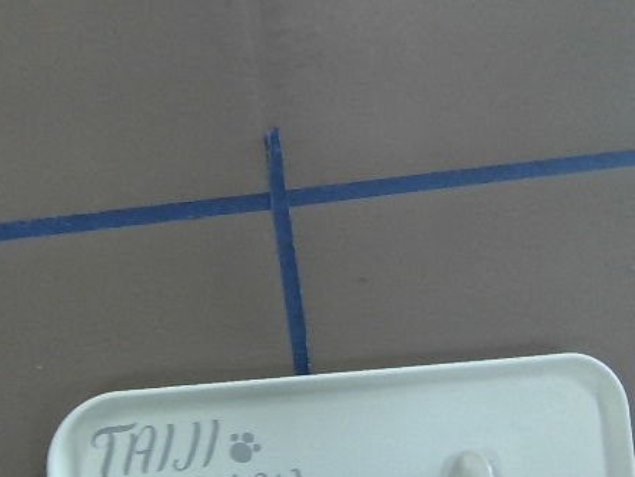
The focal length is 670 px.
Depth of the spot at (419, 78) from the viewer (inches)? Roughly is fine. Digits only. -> 16
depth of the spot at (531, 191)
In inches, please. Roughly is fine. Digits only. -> 16
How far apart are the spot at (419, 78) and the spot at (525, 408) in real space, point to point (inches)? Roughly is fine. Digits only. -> 8
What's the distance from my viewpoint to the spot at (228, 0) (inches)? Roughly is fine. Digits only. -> 15
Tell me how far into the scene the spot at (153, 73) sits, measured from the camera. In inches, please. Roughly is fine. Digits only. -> 14
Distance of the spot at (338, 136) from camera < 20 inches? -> yes
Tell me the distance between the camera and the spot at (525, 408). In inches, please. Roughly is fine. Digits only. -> 15
